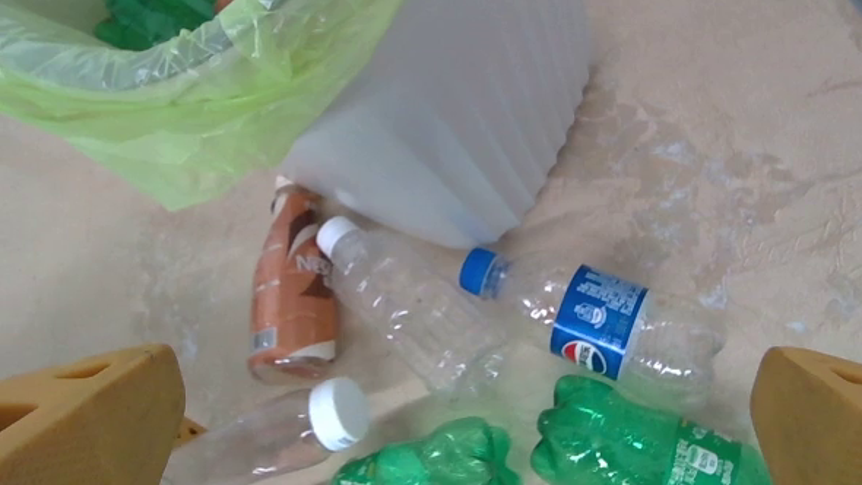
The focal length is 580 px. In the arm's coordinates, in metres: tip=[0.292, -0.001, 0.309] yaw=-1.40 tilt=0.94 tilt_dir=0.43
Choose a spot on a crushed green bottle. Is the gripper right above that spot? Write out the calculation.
Crushed green bottle: pixel (652, 465)
Going straight down, the gripper lands at: (624, 413)
Gap right in the image ≈ 0.012 m
Gap up in the image ≈ -0.024 m
Image right, in the arm's axes = (cos(yaw), sin(yaw)) = (cos(-1.40), sin(-1.40)) = (0.170, -0.985)
Image up, in the arm's axes = (-sin(yaw), cos(yaw)) = (0.985, 0.170)
Move = gap right × image right + gap up × image up = 0.012 × (0.170, -0.985) + (-0.024) × (0.985, 0.170) = (-0.022, -0.016) m
Target = tip + move = (0.292, -0.001) + (-0.022, -0.016) = (0.270, -0.017) m
Length of the move = √((-0.022)² + (-0.016)²) = 0.027 m
Lined up (within 0.02 m)? 0.027 ≥ 0.02, so no
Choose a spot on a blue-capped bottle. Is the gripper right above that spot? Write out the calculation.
Blue-capped bottle: pixel (649, 341)
Going straight down, the gripper lands at: (624, 413)
Gap right in the image ≈ 0.017 m
Gap up in the image ≈ 0.036 m
Image right, in the arm's axes = (cos(yaw), sin(yaw)) = (cos(-1.40), sin(-1.40)) = (0.170, -0.985)
Image up, in the arm's axes = (-sin(yaw), cos(yaw)) = (0.985, 0.170)
Move = gap right × image right + gap up × image up = 0.017 × (0.170, -0.985) + 0.036 × (0.985, 0.170) = (0.038, -0.011) m
Target = tip + move = (0.292, -0.001) + (0.038, -0.011) = (0.330, -0.012) m
Length of the move = √(0.038² + (-0.011)²) = 0.040 m
Lined up (within 0.02 m)? 0.040 ≥ 0.02, so no
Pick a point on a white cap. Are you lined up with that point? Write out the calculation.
White cap: pixel (330, 425)
Going straight down, the gripper lands at: (624, 413)
Gap right in the image ≈ -0.157 m
Gap up in the image ≈ -0.006 m
Image right, in the arm's axes = (cos(yaw), sin(yaw)) = (cos(-1.40), sin(-1.40)) = (0.170, -0.985)
Image up, in the arm's axes = (-sin(yaw), cos(yaw)) = (0.985, 0.170)
Move = gap right × image right + gap up × image up = -0.157 × (0.170, -0.985) + (-0.006) × (0.985, 0.170) = (-0.033, 0.154) m
Target = tip + move = (0.292, -0.001) + (-0.033, 0.154) = (0.259, 0.153) m
Length of the move = √((-0.033)² + 0.154²) = 0.157 m
Lined up (within 0.02 m)? 0.157 ≥ 0.02, so no
